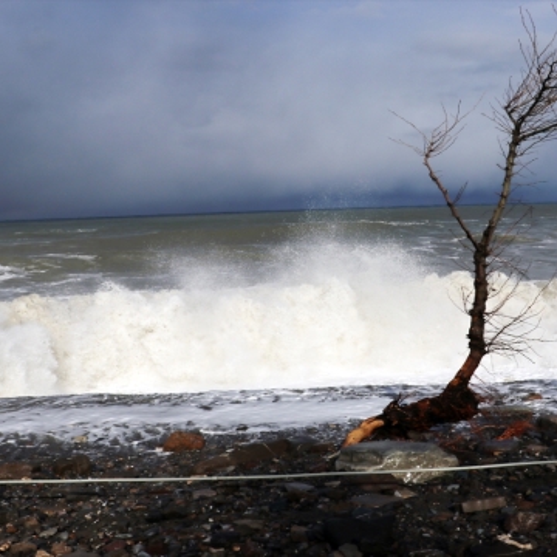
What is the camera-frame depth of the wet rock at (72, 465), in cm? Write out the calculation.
Edges: (51, 468), (93, 464)
Real size across the line of sight ≈ 31.0 cm
Size in the image = √((93 − 51)² + (468 − 464)²) = 42 px
Focal length ≈ 760 px
Depth = focal length × real size ÷ size in the image = 760 × 31.0 ÷ 42 = 561.0 cm
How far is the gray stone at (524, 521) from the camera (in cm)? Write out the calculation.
Edges: (504, 521), (543, 521)
Real size across the line of sight ≈ 21.5 cm
Size in the image = 543 − 504 = 39 px
Depth = focal length × real size ÷ size in the image = 760 × 21.5 ÷ 39 = 419.0 cm
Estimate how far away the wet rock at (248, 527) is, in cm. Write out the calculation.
Edges: (232, 525), (264, 525)
Real size across the line of sight ≈ 18.0 cm
Size in the image = 264 − 232 = 32 px
Depth = focal length × real size ÷ size in the image = 760 × 18.0 ÷ 32 = 427.5 cm
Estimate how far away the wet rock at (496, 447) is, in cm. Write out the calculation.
Edges: (477, 448), (519, 445)
Real size across the line of sight ≈ 30.9 cm
Size in the image = √((519 − 477)² + (448 − 445)²) = 42 px
Depth = focal length × real size ÷ size in the image = 760 × 30.9 ÷ 42 = 559.1 cm
